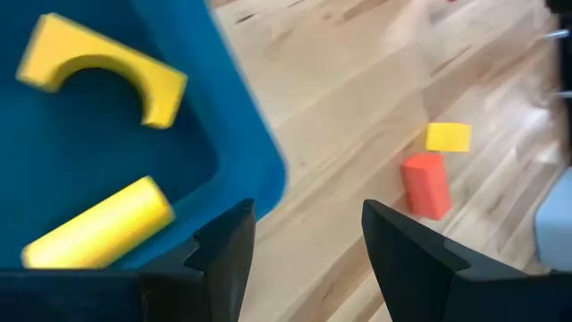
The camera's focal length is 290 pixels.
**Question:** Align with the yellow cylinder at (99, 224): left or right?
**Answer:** left

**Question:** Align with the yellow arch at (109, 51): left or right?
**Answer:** left

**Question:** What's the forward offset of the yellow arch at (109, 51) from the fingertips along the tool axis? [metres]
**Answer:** 0.045 m

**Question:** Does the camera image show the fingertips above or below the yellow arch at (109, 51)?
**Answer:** below

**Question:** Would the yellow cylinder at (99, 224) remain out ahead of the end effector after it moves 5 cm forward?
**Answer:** no

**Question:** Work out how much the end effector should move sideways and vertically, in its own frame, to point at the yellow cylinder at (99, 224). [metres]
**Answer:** 0.102 m to the left, 0.021 m down

